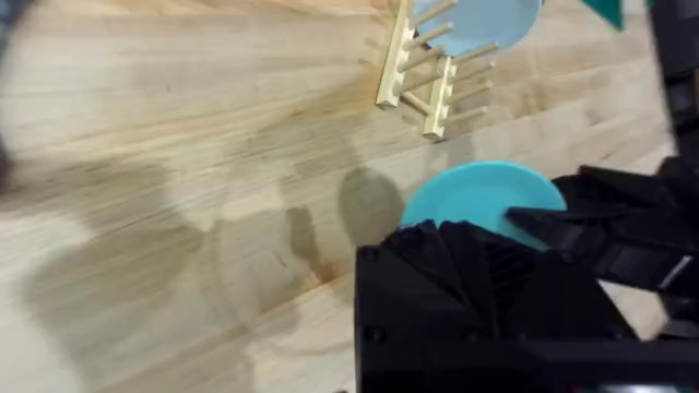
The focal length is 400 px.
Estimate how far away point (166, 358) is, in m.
0.270
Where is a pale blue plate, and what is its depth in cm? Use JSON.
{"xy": [487, 22], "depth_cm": 38.5}
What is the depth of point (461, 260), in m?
0.169
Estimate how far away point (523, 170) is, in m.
0.256
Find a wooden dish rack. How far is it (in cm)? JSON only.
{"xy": [439, 103], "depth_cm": 41.7}
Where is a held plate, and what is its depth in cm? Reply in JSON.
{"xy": [480, 197], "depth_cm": 27.5}
